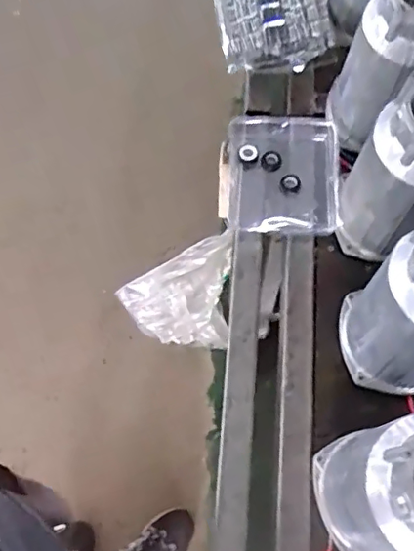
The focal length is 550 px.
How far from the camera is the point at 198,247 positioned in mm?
1341

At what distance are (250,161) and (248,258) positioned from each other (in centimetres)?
16.0

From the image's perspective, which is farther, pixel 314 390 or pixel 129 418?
pixel 129 418

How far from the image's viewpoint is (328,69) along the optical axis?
0.833 meters

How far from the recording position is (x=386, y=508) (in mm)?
419

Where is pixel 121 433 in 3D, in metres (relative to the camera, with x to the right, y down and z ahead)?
(-0.232, 0.432, 1.454)

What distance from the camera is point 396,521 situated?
1.353 ft

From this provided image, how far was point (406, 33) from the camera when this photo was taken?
0.608 metres

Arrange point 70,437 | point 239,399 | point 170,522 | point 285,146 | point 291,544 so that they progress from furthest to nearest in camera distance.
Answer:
point 70,437
point 170,522
point 285,146
point 239,399
point 291,544

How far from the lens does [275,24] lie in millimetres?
817

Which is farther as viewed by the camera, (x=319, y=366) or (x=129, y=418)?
(x=129, y=418)

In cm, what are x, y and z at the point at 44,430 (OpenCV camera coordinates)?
(-44.7, 42.9, 146.5)

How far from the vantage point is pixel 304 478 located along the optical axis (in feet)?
1.932

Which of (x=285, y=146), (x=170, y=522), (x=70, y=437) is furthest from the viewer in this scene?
(x=70, y=437)

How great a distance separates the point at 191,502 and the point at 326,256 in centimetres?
86.9

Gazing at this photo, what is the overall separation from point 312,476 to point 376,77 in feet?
1.518

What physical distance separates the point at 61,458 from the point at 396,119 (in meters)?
1.227

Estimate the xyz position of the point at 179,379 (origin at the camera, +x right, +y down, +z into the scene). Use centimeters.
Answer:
(-7.6, 28.6, 146.5)

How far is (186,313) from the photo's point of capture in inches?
53.09

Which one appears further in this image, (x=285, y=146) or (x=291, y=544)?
(x=285, y=146)

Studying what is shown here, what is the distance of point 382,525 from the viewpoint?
418mm

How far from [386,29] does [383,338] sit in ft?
1.130

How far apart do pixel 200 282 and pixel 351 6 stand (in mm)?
707
